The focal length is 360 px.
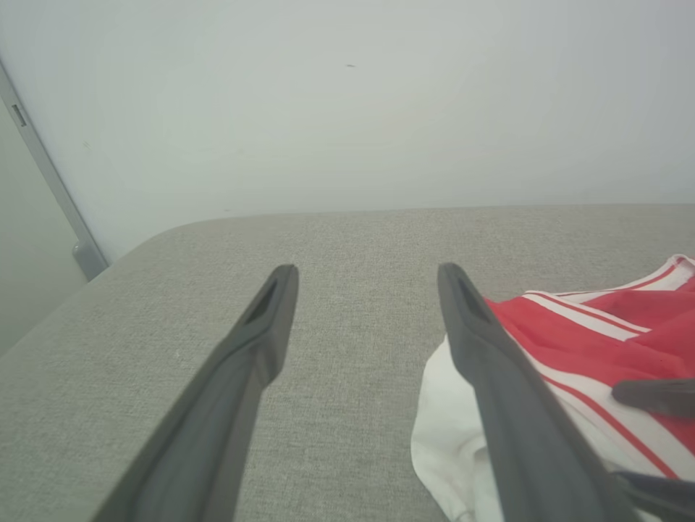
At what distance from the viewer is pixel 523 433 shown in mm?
59

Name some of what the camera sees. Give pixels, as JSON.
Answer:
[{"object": "sleeve", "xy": [447, 435]}]

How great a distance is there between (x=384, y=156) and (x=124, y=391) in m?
0.468

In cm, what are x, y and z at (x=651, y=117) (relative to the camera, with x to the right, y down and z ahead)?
(44.8, -21.2, 46.3)

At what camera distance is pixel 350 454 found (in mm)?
191

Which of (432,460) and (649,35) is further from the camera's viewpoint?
(649,35)

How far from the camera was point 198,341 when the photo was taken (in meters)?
0.282

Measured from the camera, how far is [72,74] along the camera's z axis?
60.5 cm

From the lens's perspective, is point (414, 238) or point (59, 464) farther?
point (414, 238)

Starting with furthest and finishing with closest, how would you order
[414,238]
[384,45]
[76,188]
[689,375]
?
1. [76,188]
2. [384,45]
3. [414,238]
4. [689,375]

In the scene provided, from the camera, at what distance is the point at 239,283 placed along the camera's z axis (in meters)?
0.341

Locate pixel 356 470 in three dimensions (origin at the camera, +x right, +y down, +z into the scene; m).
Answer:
(0.005, 0.109, 0.184)

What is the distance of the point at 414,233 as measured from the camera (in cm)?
37.6

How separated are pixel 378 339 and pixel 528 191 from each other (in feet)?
1.476

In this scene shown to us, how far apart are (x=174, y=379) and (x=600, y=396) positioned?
0.259m

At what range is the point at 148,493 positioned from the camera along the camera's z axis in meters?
0.053

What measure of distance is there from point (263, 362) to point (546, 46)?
565 millimetres

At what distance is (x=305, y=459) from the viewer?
0.636 feet
